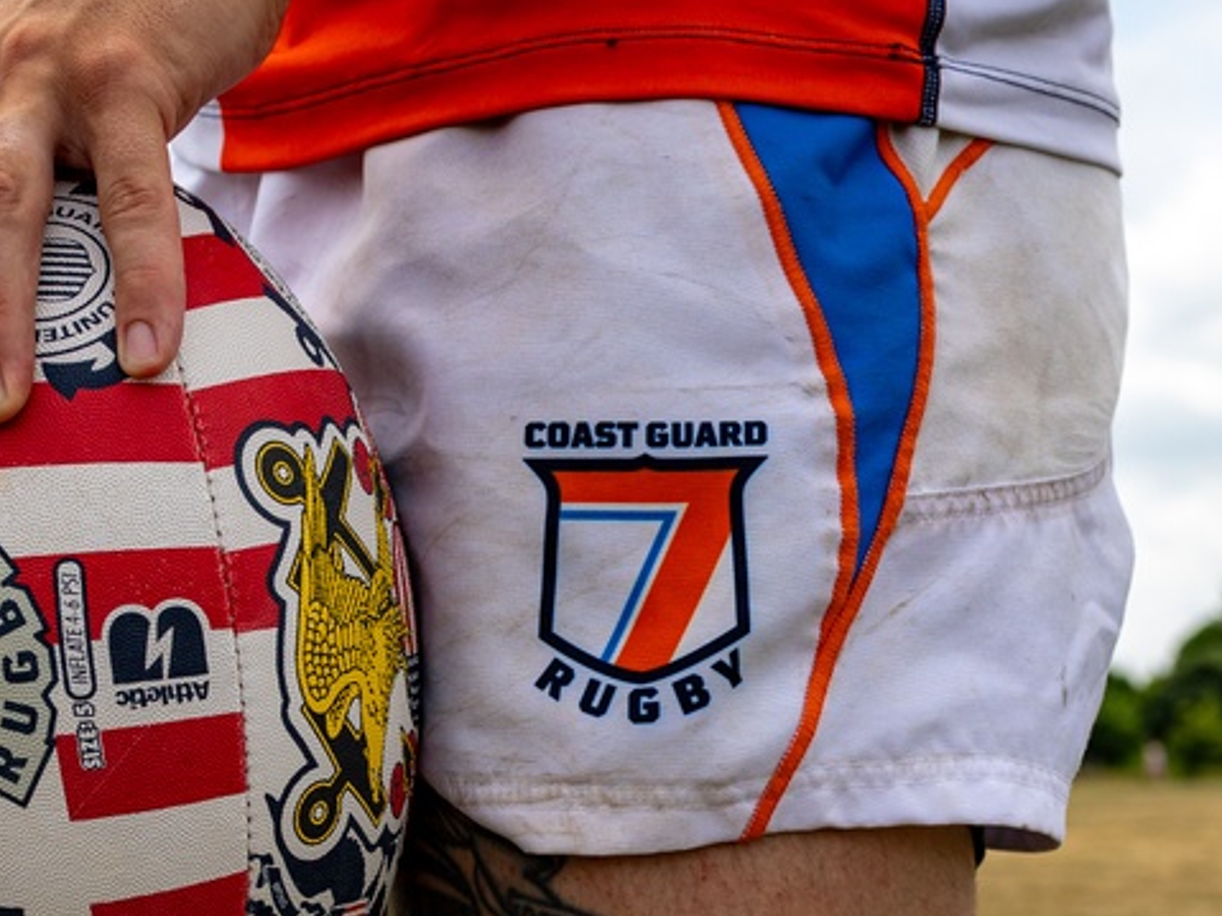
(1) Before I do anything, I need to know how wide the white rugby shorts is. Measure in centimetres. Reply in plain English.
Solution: The white rugby shorts is approximately 30.9 centimetres in width.
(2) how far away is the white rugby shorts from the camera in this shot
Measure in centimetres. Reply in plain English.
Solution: The camera sees the white rugby shorts at a depth of 80.3 centimetres.
